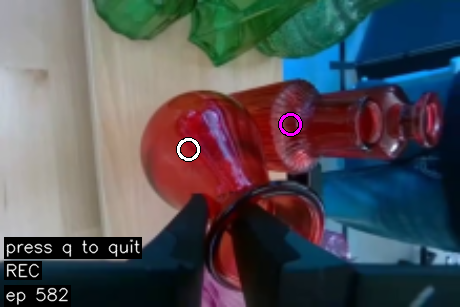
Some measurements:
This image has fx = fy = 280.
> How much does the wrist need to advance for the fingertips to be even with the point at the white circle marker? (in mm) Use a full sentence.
The gripper's remaining advance to be level with the point at the white circle marker is 13 millimetres.
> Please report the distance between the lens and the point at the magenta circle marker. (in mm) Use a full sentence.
Measured from the camera, the point at the magenta circle marker is 160 millimetres away.
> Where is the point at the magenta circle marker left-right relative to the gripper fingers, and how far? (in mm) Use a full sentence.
The TCP must translate sideways to align with the point at the magenta circle marker, by 47 millimetres right.
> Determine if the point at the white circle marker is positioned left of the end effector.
Yes
